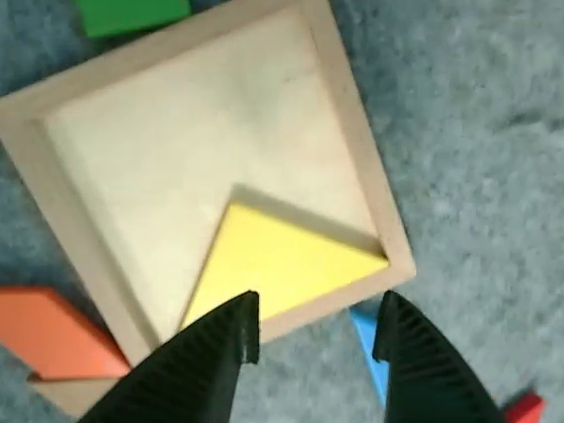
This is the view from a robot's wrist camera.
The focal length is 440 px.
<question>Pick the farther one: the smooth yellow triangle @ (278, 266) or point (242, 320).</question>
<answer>the smooth yellow triangle @ (278, 266)</answer>
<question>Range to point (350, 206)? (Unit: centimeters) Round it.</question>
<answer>18cm</answer>
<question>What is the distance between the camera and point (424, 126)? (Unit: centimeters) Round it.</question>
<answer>18cm</answer>
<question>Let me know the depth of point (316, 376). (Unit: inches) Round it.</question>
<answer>8in</answer>
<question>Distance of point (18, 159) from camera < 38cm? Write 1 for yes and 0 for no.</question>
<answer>1</answer>
